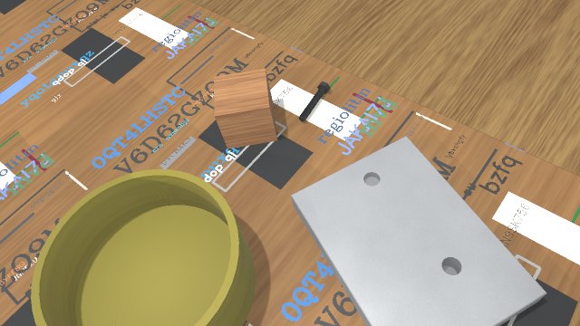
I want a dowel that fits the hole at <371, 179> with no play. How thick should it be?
9 mm.
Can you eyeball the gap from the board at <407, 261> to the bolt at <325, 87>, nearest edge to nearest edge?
52 mm.
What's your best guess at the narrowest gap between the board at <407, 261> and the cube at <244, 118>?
49 mm.
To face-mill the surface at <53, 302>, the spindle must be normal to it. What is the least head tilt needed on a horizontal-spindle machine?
0 deg.
